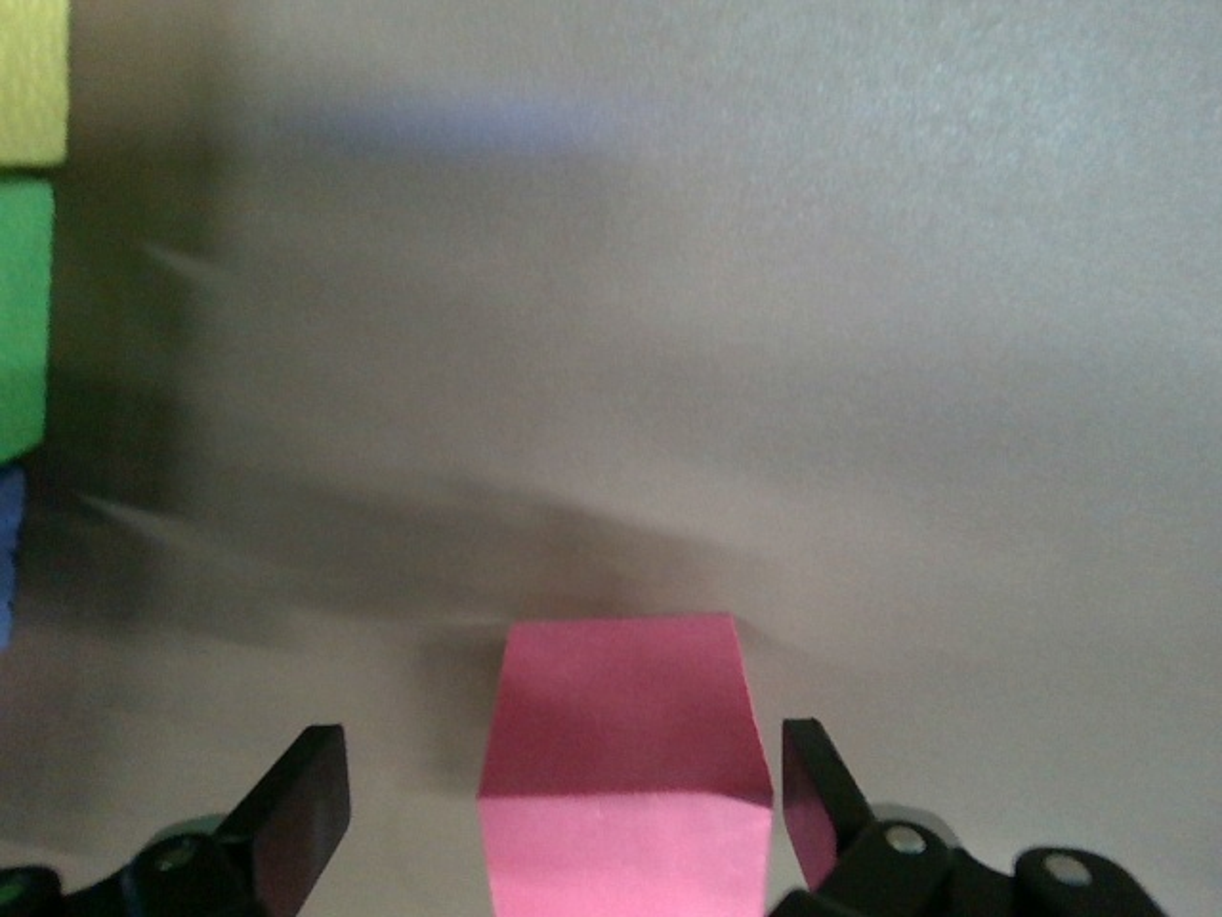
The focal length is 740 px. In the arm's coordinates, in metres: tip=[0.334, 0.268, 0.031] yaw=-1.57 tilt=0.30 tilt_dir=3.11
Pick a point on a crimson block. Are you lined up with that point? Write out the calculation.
Crimson block: pixel (621, 767)
Where the gripper would land: (566, 730)
Gap right in the picture ≈ 0.012 m
Gap up in the picture ≈ -0.002 m
Picture right, in the arm's axes = (cos(yaw), sin(yaw)) = (cos(-1.57), sin(-1.57)) = (0.001, -1.000)
Picture up, in the arm's axes = (-sin(yaw), cos(yaw)) = (1.000, 0.001)
Move = gap right * picture right + gap up * picture up = 0.012 * (0.001, -1.000) + (-0.002) * (1.000, 0.001) = (-0.002, -0.012) m
Goal = tip + move = (0.334, 0.268) + (-0.002, -0.012) = (0.332, 0.256) m
Length of the move = sqrt((-0.002)^2 + (-0.012)^2) = 0.012 m
Lined up (within 0.02 m)? 0.012 < 0.02, so yes
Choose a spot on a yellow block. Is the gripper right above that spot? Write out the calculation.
Yellow block: pixel (33, 77)
Where the gripper would land: (566, 730)
Gap right in the picture ≈ -0.096 m
Gap up in the picture ≈ 0.132 m
Picture right, in the arm's axes = (cos(yaw), sin(yaw)) = (cos(-1.57), sin(-1.57)) = (0.001, -1.000)
Picture up, in the arm's axes = (-sin(yaw), cos(yaw)) = (1.000, 0.001)
Move = gap right * picture right + gap up * picture up = -0.096 * (0.001, -1.000) + 0.132 * (1.000, 0.001) = (0.132, 0.096) m
Goal = tip + move = (0.334, 0.268) + (0.132, 0.096) = (0.466, 0.364) m
Length of the move = sqrt(0.132^2 + 0.096^2) = 0.163 m
Lined up (within 0.02 m)? 0.163 >= 0.02, so no
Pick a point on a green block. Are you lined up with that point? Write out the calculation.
Green block: pixel (25, 308)
Where the gripper would land: (566, 730)
Gap right in the picture ≈ -0.113 m
Gap up in the picture ≈ 0.089 m
Picture right, in the arm's axes = (cos(yaw), sin(yaw)) = (cos(-1.57), sin(-1.57)) = (0.001, -1.000)
Picture up, in the arm's axes = (-sin(yaw), cos(yaw)) = (1.000, 0.001)
Move = gap right * picture right + gap up * picture up = -0.113 * (0.001, -1.000) + 0.089 * (1.000, 0.001) = (0.089, 0.113) m
Goal = tip + move = (0.334, 0.268) + (0.089, 0.113) = (0.423, 0.381) m
Length of the move = sqrt(0.089^2 + 0.113^2) = 0.144 m
Lined up (within 0.02 m)? 0.144 >= 0.02, so no
